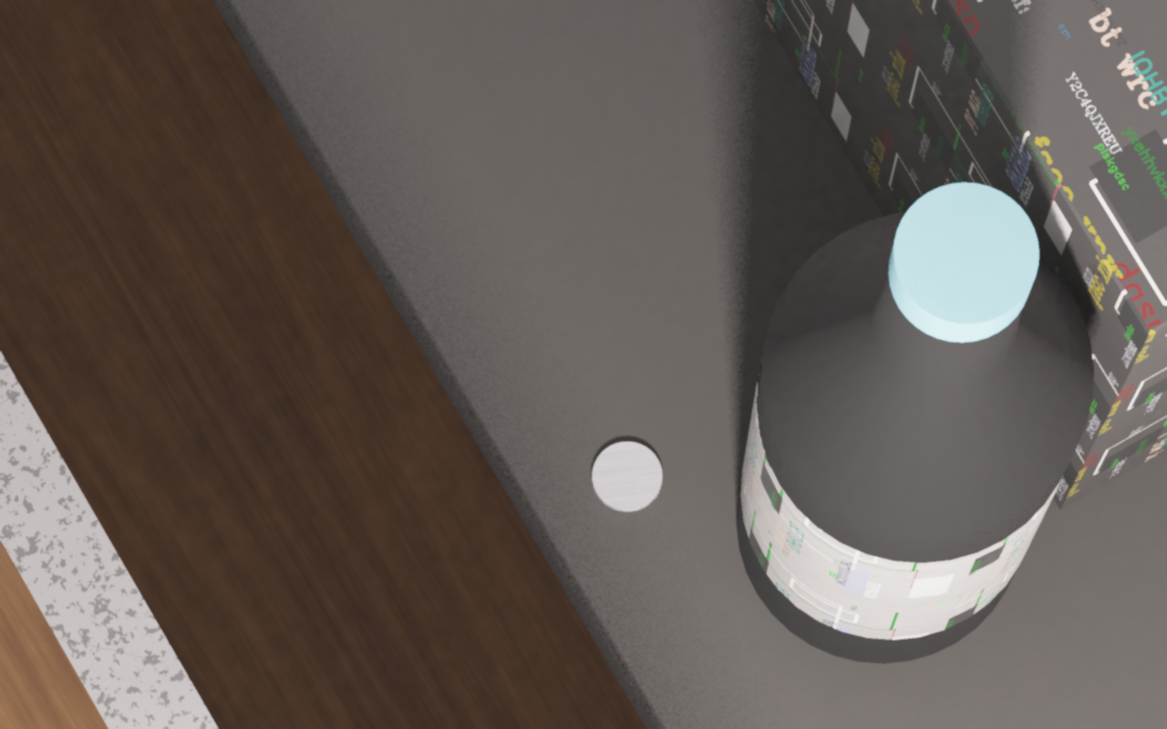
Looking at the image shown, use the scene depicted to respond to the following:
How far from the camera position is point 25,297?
6.787 feet

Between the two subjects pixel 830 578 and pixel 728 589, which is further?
pixel 728 589

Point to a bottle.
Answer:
(911,426)

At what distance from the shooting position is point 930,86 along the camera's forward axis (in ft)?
3.955

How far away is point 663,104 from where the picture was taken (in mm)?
1356

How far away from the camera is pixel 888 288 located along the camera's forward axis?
1.063 metres

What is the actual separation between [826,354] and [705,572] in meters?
0.218

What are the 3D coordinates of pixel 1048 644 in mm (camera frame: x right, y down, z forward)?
(122, 74, 1324)

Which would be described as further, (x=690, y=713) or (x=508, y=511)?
(x=508, y=511)

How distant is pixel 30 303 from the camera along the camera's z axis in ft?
6.785

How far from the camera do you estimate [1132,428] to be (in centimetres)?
125.9

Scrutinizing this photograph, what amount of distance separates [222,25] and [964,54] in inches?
38.31

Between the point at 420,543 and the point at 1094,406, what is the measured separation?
0.849m

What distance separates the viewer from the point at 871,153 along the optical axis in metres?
1.319

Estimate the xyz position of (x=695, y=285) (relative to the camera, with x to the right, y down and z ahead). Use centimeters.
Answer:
(3.0, -2.1, 134.5)

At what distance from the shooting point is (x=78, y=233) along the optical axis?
207.5cm

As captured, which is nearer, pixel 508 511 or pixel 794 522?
pixel 794 522

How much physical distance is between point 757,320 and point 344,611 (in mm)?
721
